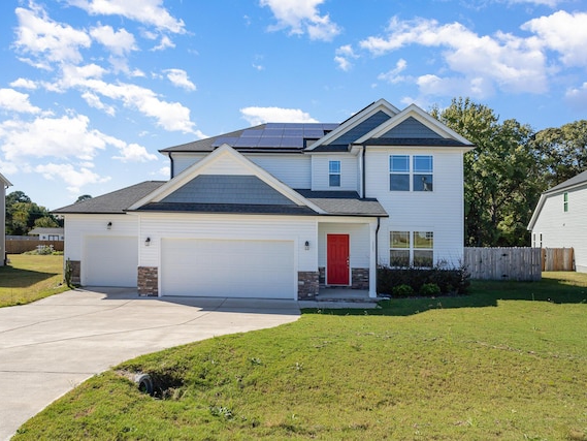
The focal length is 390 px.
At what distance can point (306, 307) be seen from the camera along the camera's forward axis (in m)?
12.7

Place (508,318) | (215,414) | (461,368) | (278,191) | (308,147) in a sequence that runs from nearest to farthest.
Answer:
(215,414) → (461,368) → (508,318) → (278,191) → (308,147)

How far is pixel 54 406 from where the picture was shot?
496 cm

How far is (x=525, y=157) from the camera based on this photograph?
97.9ft

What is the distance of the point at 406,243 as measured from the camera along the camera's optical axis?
16541 mm

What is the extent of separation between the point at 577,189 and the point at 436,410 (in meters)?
26.8

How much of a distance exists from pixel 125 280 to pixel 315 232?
27.4ft

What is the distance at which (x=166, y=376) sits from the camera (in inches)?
251

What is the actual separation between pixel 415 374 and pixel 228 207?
9.35 m

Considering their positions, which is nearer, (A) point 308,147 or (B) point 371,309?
(B) point 371,309

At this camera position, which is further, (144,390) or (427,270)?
(427,270)

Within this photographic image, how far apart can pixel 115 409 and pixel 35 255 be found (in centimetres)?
4142

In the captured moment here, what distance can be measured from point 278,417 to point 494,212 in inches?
1242

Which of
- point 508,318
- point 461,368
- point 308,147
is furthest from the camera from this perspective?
point 308,147

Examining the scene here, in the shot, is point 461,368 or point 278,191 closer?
point 461,368

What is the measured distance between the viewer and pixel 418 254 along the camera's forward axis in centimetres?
1646

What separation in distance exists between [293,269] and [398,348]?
6.95 meters

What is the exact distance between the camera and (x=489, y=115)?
31026 mm

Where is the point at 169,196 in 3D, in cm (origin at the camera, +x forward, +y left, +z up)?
(1475, 464, 89)

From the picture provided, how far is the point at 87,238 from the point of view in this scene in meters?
16.4

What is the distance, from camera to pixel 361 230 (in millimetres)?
16278

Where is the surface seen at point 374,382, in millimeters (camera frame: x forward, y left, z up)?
(6565, -1362, -2705)

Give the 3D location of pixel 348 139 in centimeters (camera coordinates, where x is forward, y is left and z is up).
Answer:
(1818, -253, 373)
